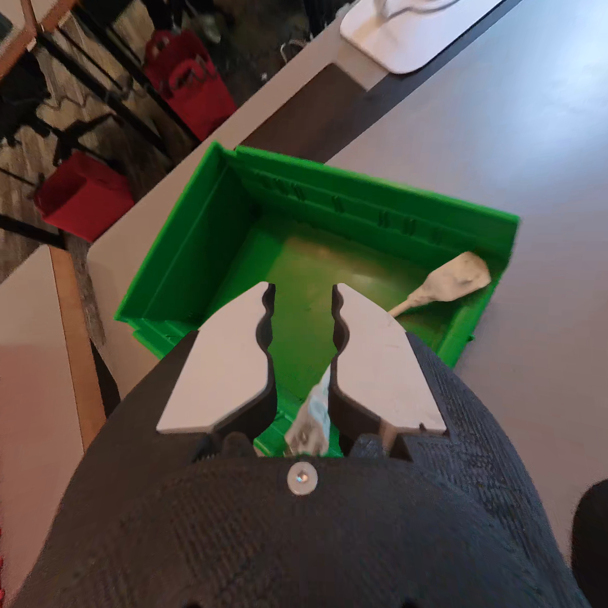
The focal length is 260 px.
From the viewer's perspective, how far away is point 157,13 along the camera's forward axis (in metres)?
1.50

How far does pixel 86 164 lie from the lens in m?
1.47

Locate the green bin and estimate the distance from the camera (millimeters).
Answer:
(203, 230), 296 millimeters

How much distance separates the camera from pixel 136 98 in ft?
6.24

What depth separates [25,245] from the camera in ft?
6.71

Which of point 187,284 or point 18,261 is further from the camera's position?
point 18,261

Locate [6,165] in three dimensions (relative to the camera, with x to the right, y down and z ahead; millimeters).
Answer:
(-2886, -1346, 2477)

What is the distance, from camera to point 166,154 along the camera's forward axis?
161.7 centimetres

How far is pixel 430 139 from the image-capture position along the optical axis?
29.1cm

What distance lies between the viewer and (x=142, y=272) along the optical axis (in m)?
0.26

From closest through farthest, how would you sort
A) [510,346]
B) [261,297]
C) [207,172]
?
[261,297]
[510,346]
[207,172]

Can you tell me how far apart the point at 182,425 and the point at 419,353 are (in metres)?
0.07

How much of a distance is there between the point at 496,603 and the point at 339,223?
0.27 m

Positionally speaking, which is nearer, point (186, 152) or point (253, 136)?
point (253, 136)

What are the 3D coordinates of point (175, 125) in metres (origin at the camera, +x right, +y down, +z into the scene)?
(-0.843, -1.171, 1.670)

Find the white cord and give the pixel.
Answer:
(450,283)

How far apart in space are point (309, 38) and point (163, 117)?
3.482 ft

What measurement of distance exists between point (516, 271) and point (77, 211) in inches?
80.08

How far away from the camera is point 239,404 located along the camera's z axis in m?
0.07
